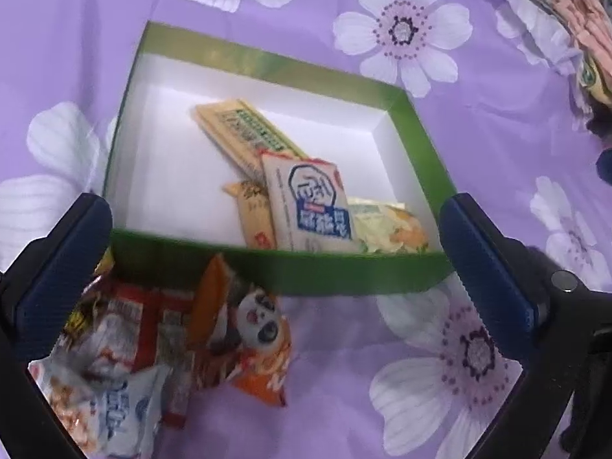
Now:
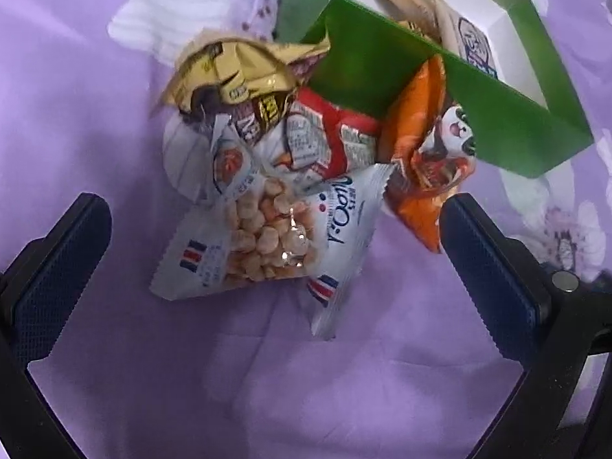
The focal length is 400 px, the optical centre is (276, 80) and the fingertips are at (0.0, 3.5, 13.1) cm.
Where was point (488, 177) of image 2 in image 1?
[358, 309]
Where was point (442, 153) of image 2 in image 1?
[235, 342]
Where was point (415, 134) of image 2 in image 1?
[205, 329]
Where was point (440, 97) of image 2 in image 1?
[226, 293]
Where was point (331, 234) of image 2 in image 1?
[112, 427]
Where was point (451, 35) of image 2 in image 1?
[277, 195]
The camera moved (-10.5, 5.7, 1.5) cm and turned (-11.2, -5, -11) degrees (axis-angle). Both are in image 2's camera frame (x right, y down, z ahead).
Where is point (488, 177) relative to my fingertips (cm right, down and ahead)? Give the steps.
In image 1: (358, 309)
Lens distortion: too large to triangulate
Depth by eye ~ 26.6 cm
Right of the camera ~ 16.0 cm
Down from the camera ~ 7.3 cm
Offset = (right, down, depth) - fingertips = (16.0, 7.3, 26.6) - (0.0, 3.5, 13.1) = (16.0, 3.8, 13.5) cm
If I closed now, would that point be between the fingertips? no
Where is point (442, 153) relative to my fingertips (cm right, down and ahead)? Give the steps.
In image 1: (235, 342)
Lens distortion: too large to triangulate
Depth by eye ~ 17.8 cm
Right of the camera ~ 7.9 cm
Down from the camera ~ 3.5 cm
Offset = (right, down, depth) - fingertips = (7.9, 3.5, 17.8) - (0.0, 3.5, 13.1) = (7.9, 0.0, 4.7) cm
If I closed now, would that point be between the fingertips? no
